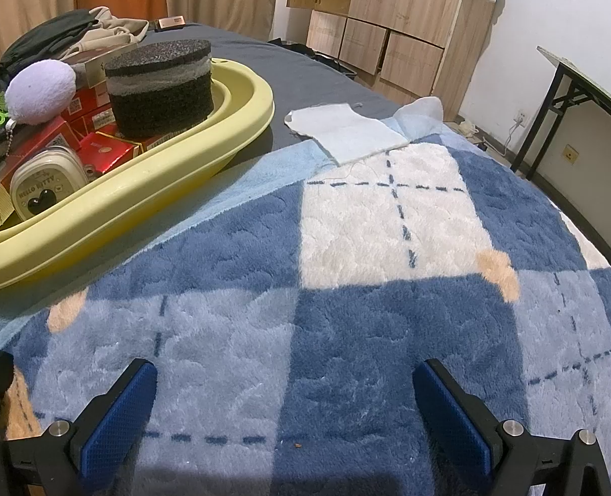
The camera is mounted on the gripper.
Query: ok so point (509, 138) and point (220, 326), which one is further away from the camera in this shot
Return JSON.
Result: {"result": "point (509, 138)"}
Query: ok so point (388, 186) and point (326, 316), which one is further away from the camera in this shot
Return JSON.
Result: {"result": "point (388, 186)"}
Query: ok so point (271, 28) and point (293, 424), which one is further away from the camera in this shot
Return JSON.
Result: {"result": "point (271, 28)"}
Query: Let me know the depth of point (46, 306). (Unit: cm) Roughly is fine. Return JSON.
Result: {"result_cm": 9}
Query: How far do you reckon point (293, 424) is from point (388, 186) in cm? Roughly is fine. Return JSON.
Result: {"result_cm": 13}
